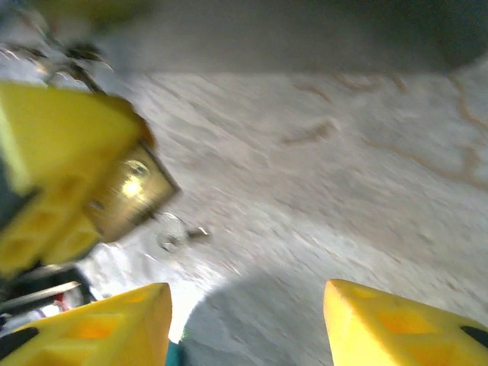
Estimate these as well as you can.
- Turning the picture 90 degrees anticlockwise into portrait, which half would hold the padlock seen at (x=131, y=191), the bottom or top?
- Bottom.
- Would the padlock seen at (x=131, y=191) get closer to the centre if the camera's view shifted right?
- No.
